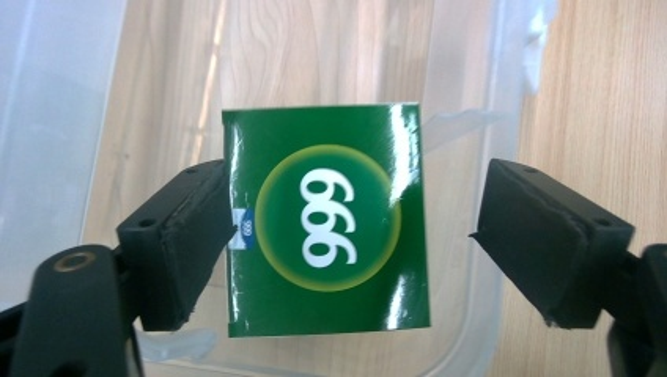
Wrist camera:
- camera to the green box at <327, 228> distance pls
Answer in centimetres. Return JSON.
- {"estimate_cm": 13.1}
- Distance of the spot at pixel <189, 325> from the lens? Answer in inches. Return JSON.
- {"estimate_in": 8.0}
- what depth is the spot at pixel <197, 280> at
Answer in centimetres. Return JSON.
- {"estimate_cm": 8.4}
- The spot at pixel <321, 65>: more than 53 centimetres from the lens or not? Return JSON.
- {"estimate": false}
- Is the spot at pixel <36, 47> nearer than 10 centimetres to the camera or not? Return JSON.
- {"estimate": false}
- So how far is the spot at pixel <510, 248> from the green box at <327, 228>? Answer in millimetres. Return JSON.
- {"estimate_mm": 63}
